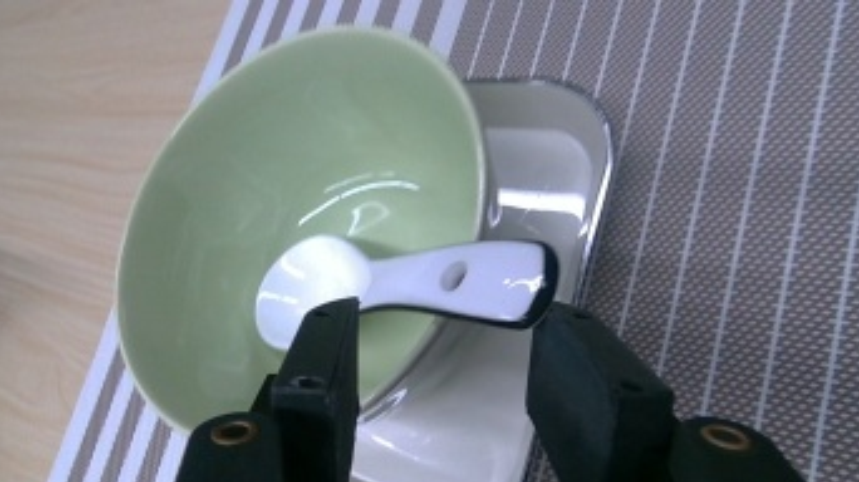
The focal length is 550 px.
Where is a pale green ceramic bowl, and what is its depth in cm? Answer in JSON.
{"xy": [327, 144], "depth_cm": 18.8}
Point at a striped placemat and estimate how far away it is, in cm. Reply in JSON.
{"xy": [757, 282], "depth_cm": 15.3}
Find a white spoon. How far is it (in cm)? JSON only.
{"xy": [478, 282], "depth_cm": 10.7}
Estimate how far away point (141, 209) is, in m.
0.179
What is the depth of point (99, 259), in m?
0.298
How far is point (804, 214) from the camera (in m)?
0.152
